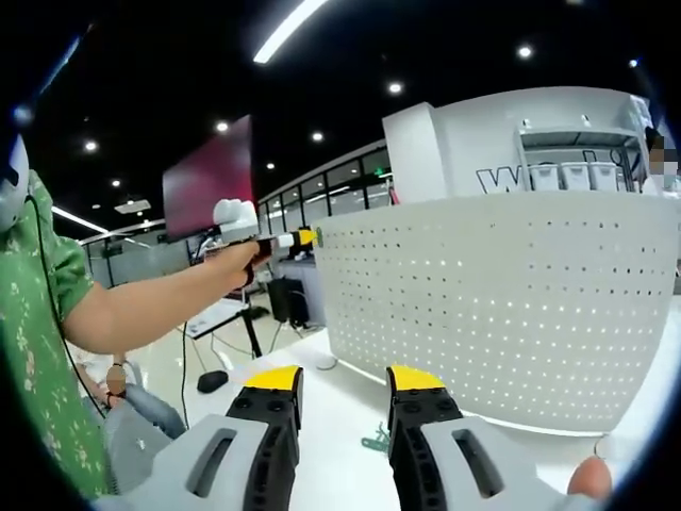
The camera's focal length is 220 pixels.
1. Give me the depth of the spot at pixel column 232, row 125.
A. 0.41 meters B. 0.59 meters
B
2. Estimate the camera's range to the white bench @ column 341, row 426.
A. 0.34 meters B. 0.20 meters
A
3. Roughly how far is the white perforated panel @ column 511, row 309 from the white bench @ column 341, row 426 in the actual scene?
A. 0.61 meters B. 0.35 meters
B
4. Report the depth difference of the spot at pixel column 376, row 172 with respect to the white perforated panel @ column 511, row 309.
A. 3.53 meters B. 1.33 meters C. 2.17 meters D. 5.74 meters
A
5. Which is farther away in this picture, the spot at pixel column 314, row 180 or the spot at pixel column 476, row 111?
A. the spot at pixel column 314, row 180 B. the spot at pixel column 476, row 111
A
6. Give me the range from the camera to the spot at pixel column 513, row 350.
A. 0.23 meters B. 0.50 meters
A
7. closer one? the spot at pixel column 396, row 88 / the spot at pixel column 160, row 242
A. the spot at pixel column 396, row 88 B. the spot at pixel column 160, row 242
A
